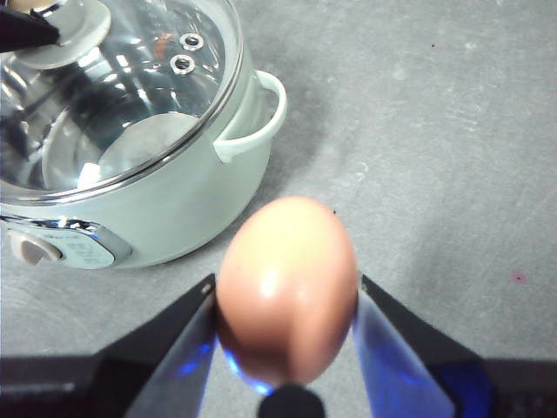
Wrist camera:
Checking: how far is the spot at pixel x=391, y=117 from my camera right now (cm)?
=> ~41.3 cm.
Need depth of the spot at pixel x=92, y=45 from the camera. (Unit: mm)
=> ~265 mm.
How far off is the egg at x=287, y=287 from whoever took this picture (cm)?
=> ~9.9 cm.
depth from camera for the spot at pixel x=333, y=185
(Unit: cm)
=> ~38.3 cm.
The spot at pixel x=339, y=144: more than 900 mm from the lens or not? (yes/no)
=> No.
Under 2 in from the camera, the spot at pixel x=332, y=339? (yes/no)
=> No.
